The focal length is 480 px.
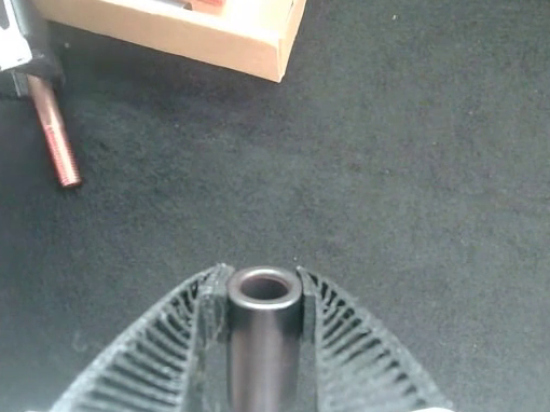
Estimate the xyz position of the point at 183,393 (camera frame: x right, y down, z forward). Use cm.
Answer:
(-1.6, 3.4, 8.8)

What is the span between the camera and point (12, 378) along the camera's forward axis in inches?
9.05

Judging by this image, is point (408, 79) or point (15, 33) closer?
point (15, 33)

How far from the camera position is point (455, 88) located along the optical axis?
0.809ft

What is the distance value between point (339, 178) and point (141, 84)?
0.366ft

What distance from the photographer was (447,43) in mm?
251

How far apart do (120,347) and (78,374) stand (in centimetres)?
15.4

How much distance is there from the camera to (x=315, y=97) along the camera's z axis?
9.77 inches

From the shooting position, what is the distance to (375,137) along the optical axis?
24.4cm

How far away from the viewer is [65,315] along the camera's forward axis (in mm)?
234

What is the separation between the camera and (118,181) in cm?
24.4

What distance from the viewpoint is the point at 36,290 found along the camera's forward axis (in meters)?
0.24

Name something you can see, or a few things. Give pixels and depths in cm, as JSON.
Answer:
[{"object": "dark cylindrical sleeve", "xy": [260, 352], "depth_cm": 12.0}]

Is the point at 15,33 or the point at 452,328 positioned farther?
the point at 452,328

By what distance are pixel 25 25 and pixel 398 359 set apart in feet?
0.59

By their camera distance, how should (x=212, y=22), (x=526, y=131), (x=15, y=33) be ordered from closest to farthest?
(x=15, y=33) → (x=212, y=22) → (x=526, y=131)

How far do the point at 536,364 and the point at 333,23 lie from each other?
0.19m

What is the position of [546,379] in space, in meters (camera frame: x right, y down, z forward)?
(0.126, 0.080, 0.222)
